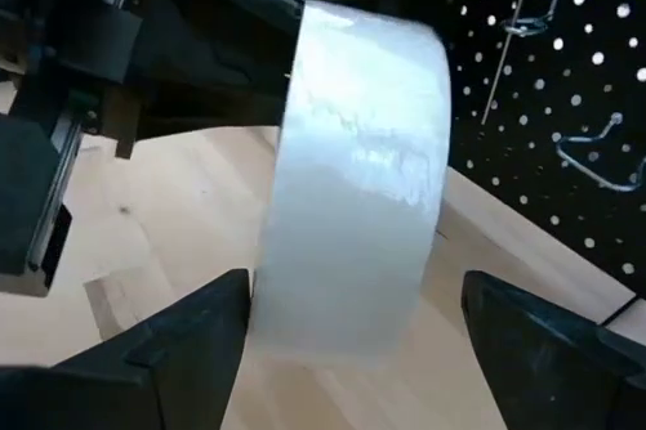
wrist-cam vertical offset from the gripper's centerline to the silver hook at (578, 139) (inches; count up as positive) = 0.4
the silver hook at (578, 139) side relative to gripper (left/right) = right
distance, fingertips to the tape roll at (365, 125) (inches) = 1.7
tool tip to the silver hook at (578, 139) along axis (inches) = 6.0
